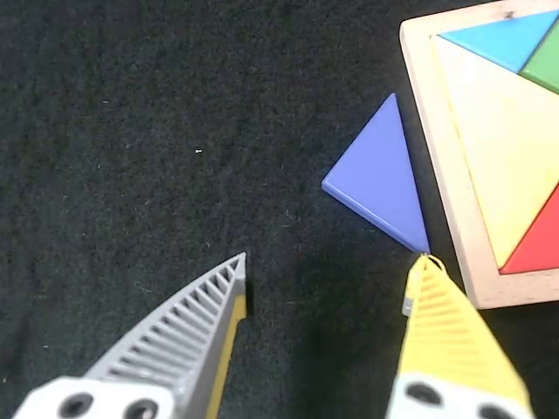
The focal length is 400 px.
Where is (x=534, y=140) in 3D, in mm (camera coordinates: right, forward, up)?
(97, 146, 24)

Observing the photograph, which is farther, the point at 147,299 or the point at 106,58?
the point at 106,58

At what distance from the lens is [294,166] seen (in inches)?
6.38

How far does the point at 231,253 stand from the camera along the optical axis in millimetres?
156

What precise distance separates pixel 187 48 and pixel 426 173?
12.1 centimetres

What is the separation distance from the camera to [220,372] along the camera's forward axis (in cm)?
10.0

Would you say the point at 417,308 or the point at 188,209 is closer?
the point at 417,308

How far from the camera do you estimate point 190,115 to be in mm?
176

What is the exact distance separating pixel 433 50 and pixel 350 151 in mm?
54

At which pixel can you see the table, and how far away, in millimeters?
(132, 131), 178 millimeters

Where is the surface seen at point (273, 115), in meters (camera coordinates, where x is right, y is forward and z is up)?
(0.002, 0.170, 0.038)

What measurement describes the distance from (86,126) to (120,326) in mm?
92

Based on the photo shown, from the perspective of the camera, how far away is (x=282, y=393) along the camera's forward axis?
139 millimetres

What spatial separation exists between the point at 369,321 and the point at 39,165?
0.156m

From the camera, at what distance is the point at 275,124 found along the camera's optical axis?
0.169 m

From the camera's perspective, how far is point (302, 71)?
174 millimetres

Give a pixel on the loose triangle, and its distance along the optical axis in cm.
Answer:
(380, 179), 15.1 cm

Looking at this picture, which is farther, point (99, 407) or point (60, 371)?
point (60, 371)

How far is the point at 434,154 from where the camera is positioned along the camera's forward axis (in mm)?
151
